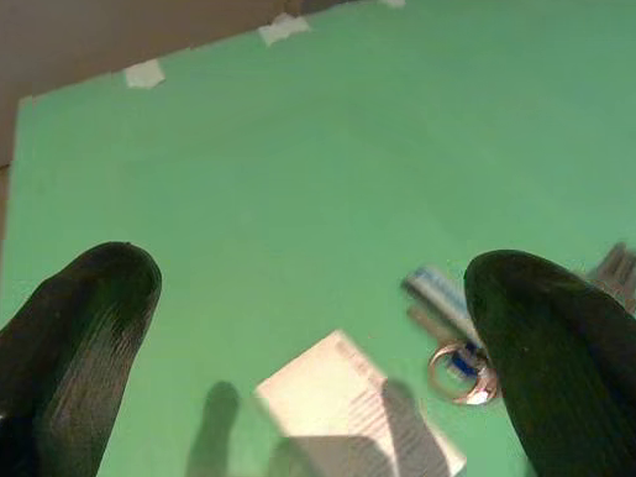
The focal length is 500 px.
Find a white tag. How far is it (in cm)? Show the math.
Pixel: (356, 413)
Endpoints: (312, 471), (408, 391)
Span in the image = sqrt((408 - 312)^2 + (471 - 391)^2) = 125 px
True span: about 5.4 cm
Depth = focal length * true span / span in the image = 500 * 5.4 / 125 = 21.6 cm
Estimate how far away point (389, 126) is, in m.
0.347
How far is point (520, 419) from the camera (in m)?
0.085
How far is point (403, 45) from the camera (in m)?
0.416
